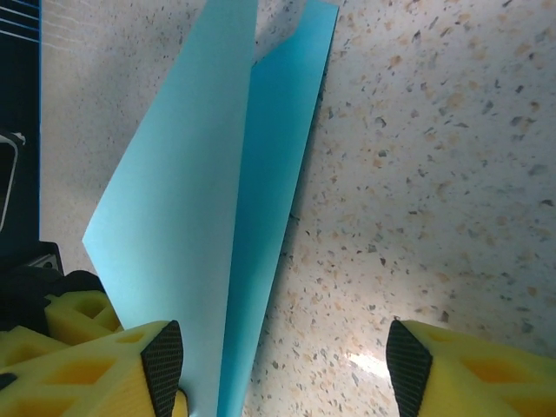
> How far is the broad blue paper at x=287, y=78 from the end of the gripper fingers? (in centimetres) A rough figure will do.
10 cm
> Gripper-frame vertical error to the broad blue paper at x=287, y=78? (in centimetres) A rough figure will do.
6 cm up
